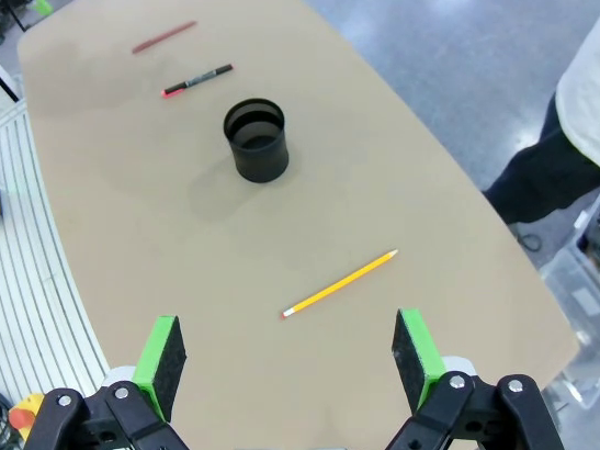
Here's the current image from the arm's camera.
Along whichever side is longest, how long is the pen holder at <253, 125>? No need to be exact. Answer: 12cm
Quick check: how far is the pen holder at <253, 125> from the yellow pencil at <383, 259>? No need to be exact. Answer: 26cm
